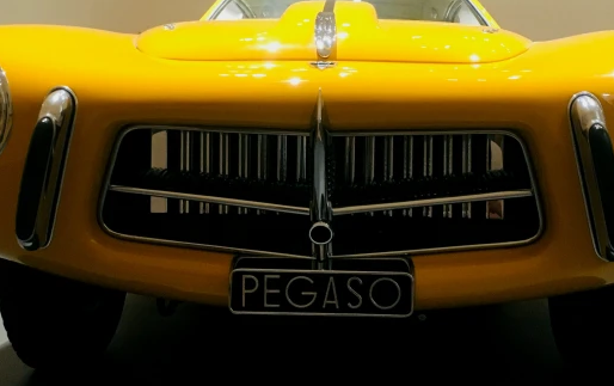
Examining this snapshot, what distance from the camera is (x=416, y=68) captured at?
126 centimetres

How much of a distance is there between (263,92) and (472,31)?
62 centimetres

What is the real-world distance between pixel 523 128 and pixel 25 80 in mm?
928

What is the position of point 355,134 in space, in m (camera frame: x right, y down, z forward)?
(0.09, -0.11, 1.23)

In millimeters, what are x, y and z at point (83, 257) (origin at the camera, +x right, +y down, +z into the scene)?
(-436, 126, 1307)

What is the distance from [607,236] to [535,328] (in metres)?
0.93

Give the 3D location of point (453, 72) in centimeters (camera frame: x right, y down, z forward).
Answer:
(28, -23, 124)

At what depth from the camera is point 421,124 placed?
120cm

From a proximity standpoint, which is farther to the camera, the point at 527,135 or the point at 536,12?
the point at 536,12

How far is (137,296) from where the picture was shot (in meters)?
2.35

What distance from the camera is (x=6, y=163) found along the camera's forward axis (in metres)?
1.26

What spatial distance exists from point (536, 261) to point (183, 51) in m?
0.82

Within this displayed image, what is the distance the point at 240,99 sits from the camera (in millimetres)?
1206

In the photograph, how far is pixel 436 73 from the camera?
1236 mm

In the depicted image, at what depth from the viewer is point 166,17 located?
624 cm

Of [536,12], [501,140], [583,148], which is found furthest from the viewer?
[536,12]

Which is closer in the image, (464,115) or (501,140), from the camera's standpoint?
(464,115)

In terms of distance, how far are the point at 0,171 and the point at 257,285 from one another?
1.74 feet

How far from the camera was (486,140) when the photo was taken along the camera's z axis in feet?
4.98

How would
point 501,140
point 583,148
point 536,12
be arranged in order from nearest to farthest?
point 583,148, point 501,140, point 536,12

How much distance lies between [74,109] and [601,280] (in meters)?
1.05

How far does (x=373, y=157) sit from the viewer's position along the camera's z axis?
4.73 feet
